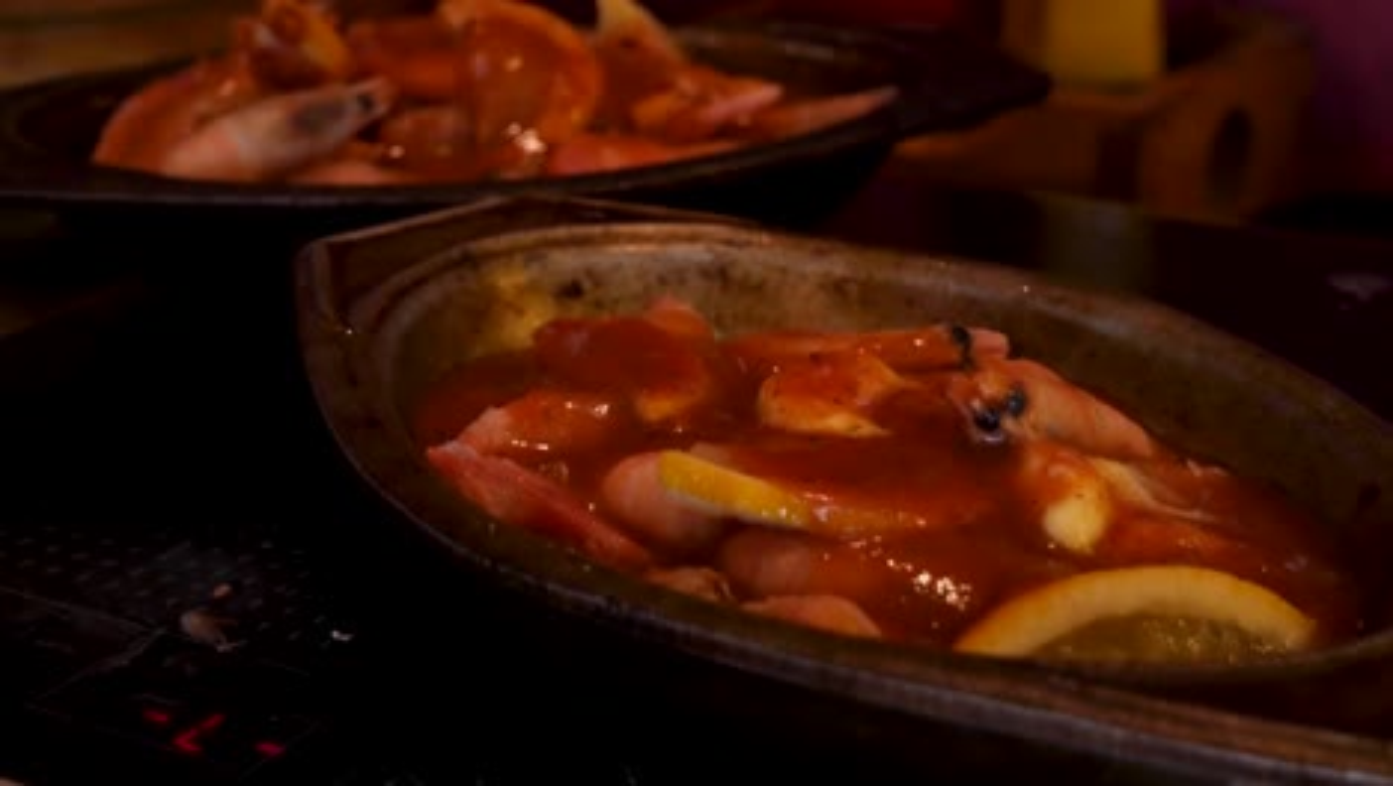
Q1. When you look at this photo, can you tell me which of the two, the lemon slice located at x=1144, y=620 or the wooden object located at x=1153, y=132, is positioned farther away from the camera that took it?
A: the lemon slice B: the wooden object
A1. B

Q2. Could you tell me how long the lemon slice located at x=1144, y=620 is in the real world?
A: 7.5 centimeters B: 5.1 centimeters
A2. B

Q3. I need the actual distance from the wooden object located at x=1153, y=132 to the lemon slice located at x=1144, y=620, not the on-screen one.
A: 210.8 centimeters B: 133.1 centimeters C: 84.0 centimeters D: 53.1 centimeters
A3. D

